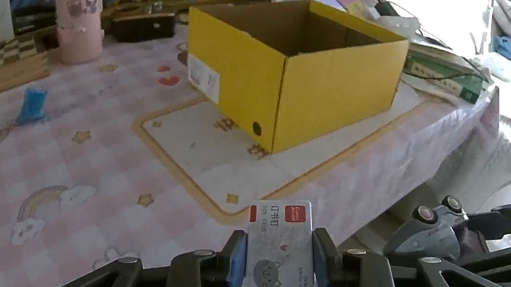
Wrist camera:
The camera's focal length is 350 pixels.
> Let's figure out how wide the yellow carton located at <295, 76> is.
31.0 cm
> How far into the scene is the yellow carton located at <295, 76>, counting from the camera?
34.1 cm
